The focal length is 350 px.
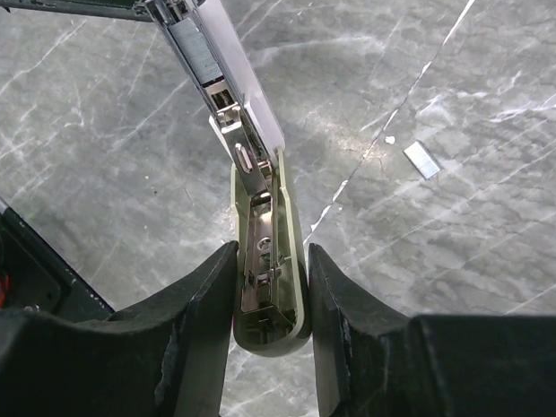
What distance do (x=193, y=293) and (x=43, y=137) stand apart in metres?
0.354

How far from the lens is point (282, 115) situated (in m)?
0.280

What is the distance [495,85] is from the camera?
23.4 cm

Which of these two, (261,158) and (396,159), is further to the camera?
(396,159)

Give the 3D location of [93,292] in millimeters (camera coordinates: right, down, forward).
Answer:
(-172, 79, 330)

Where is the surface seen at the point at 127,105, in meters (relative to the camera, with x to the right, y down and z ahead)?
(-0.139, -0.095, 0.327)

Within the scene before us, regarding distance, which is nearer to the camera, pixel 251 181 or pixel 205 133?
pixel 251 181

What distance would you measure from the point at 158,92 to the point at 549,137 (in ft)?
0.998

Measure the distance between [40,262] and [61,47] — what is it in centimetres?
21.4

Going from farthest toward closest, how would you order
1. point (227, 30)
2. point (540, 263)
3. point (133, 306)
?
point (540, 263) > point (227, 30) > point (133, 306)

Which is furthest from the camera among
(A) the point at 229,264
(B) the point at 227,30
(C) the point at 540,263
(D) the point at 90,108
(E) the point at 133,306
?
(D) the point at 90,108

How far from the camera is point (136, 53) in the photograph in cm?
32.7

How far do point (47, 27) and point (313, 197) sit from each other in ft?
1.086

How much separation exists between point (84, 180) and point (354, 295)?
32.6cm

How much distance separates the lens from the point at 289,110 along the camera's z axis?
0.914ft

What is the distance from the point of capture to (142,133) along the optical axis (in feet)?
1.053

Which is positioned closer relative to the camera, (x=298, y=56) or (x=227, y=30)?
(x=227, y=30)

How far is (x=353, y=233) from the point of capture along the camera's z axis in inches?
10.19

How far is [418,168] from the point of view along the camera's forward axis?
24.7cm

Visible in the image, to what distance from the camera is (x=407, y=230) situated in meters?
0.247

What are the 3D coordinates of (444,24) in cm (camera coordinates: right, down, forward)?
(11.8, -13.0, 24.6)

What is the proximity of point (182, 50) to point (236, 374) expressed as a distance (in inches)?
9.50

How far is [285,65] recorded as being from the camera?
0.281 meters
